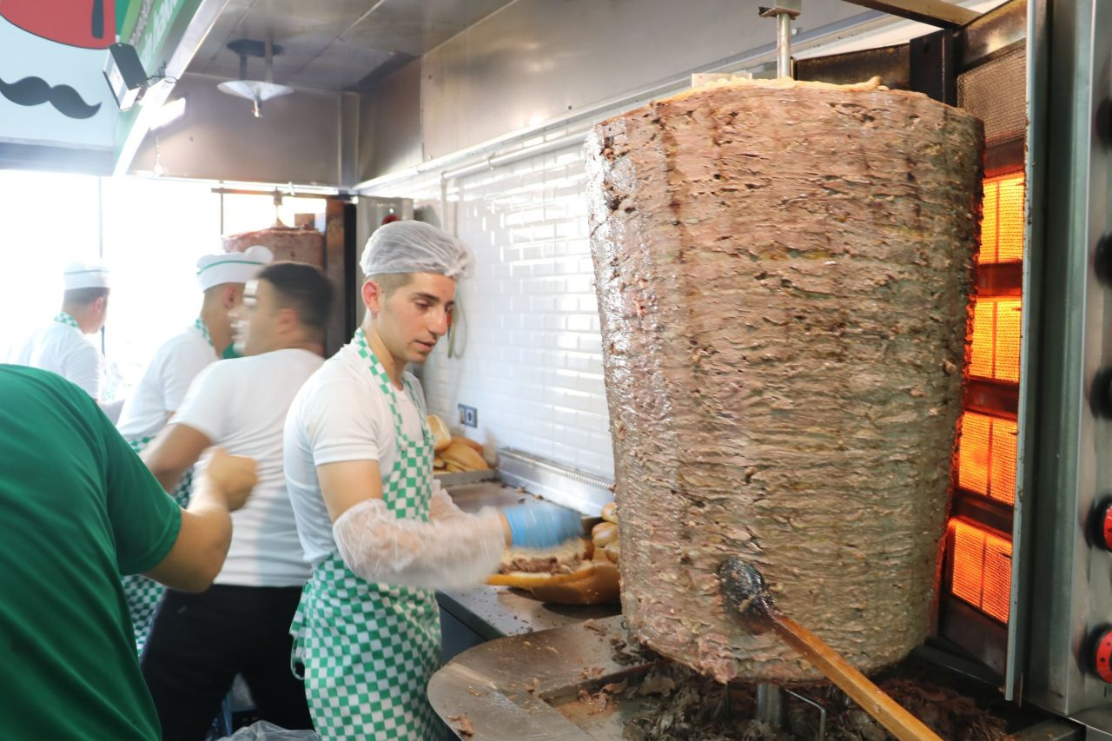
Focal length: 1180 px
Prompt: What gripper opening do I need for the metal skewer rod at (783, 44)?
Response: A grasp on the metal skewer rod at (783, 44) requires a jaw opening of about 0.02m.

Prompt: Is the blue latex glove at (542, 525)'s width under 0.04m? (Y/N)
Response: N.

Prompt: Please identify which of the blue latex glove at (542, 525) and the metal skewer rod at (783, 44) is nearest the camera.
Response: Checking the blue latex glove at (542, 525) against the metal skewer rod at (783, 44), the one with less depth is the metal skewer rod.

